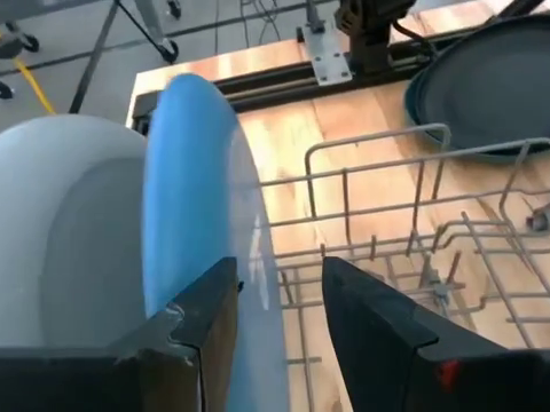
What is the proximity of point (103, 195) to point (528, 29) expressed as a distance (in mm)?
519

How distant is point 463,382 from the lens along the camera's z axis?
51 millimetres

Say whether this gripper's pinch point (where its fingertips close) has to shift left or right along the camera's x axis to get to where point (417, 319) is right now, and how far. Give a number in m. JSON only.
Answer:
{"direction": "right", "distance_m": 0.023}

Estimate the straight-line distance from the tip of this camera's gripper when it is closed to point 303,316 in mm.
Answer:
274

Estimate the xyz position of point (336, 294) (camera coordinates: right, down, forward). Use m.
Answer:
(0.016, 0.023, 0.098)

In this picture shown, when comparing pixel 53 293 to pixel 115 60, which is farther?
pixel 115 60

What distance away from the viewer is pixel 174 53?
2.157 meters

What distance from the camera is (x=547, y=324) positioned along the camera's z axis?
1.093 ft

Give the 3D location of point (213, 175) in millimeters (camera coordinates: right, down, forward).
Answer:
(-20, -10, 120)

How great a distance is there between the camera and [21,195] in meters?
0.145

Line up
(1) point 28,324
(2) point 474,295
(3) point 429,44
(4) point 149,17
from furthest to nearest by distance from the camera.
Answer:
(4) point 149,17 → (3) point 429,44 → (2) point 474,295 → (1) point 28,324

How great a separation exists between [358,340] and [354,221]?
35.5 cm

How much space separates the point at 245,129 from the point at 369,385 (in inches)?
19.93

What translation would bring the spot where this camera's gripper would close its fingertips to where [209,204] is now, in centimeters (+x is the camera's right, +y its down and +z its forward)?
(-2.3, -2.1, 0.3)

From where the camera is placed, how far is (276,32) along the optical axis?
215.8 cm

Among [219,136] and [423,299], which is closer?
[219,136]

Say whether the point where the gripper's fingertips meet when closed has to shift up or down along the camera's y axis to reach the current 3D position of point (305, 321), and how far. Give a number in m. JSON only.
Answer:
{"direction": "down", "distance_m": 0.093}

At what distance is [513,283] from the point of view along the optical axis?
0.361 m

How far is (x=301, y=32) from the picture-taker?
0.661m

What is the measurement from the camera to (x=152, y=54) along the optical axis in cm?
228.1

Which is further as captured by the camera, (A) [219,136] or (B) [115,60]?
(B) [115,60]

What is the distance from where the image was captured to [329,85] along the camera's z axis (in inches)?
22.13

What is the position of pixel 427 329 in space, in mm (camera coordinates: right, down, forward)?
(26, 21, 65)

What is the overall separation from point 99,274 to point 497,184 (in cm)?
43.2

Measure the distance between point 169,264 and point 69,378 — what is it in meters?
0.061

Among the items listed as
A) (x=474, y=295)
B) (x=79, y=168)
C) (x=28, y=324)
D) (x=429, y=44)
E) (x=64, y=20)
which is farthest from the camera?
(x=64, y=20)

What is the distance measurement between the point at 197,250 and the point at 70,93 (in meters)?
2.479
